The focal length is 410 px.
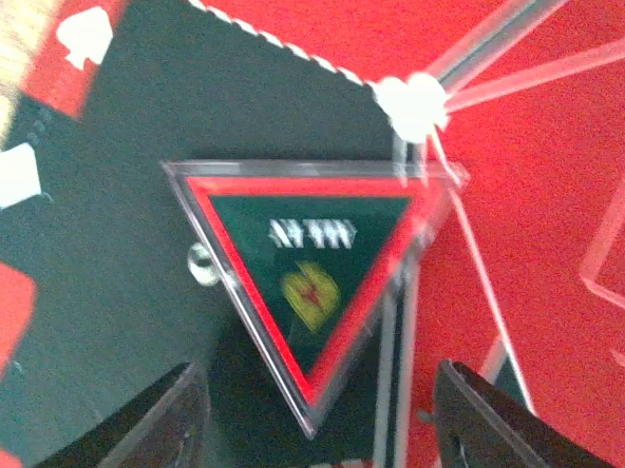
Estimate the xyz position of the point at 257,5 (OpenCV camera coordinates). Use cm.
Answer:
(-1.5, -6.0, 10.8)

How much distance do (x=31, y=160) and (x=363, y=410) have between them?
107 mm

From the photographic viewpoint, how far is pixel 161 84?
108 millimetres

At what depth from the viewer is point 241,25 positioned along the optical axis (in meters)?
0.108

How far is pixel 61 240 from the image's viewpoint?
106 millimetres

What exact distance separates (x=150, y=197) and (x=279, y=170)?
0.112 ft

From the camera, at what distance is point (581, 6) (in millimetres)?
103

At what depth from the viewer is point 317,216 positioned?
99 millimetres

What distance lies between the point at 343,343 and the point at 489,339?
35mm

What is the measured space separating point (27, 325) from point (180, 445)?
55mm

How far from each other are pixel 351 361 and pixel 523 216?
5.5 cm

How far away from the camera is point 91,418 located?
10.2cm

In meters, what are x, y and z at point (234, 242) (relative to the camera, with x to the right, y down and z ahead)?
(-0.019, 0.002, 0.100)

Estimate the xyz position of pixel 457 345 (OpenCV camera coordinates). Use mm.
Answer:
(35, 27, 99)

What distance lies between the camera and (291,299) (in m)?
0.099

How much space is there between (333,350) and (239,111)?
6.4cm

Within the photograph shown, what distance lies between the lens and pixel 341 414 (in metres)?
0.099

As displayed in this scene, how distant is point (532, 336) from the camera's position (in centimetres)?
9.9
